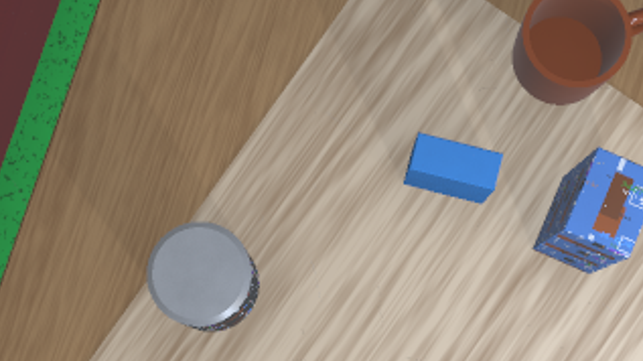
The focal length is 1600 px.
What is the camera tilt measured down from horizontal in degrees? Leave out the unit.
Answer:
83
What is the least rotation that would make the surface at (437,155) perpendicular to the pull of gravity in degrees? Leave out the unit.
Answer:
0
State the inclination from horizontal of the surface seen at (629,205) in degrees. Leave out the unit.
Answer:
0
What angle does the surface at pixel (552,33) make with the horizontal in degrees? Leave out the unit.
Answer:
0
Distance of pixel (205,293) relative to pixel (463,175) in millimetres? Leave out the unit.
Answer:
187
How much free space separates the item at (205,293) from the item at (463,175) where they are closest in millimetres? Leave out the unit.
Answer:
119
